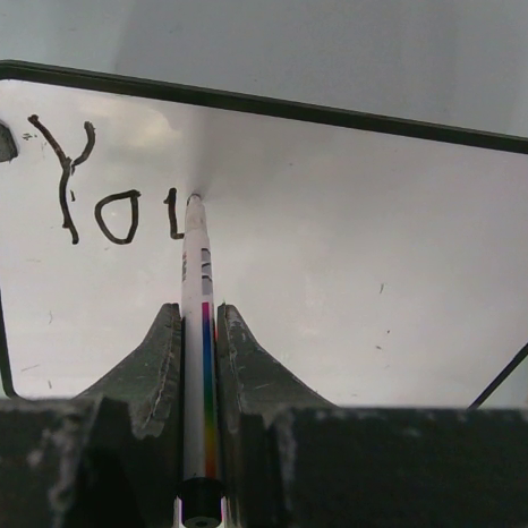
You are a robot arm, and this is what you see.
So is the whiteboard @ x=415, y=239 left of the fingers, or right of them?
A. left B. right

B

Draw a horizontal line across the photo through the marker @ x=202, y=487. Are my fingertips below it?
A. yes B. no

B

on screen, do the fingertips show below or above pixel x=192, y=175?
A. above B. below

B

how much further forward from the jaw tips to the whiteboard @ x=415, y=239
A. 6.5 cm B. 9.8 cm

A

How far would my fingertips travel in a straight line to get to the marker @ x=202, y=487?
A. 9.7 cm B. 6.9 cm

B

